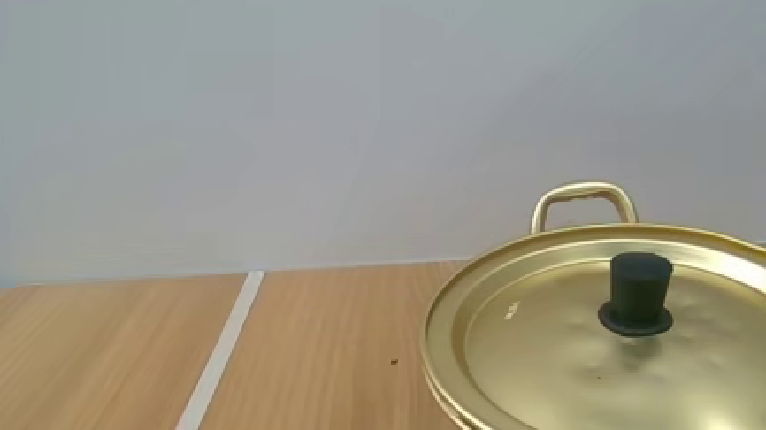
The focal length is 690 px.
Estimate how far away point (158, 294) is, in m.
0.476
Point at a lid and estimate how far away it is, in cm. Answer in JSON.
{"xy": [712, 372], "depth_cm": 23.8}
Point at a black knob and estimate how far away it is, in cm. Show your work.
Position in the image: (637, 292)
Endpoints: (634, 335), (637, 252)
Size in the image = sqrt((637 - 634)**2 + (335 - 252)**2) = 83 px
Physical size ~ 3.2 cm
Depth = focal length * physical size / size in the image = 690 * 3.2 / 83 = 26.6 cm
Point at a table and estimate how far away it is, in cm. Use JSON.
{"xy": [22, 407], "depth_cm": 37.5}
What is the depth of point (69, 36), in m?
0.403
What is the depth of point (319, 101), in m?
0.422
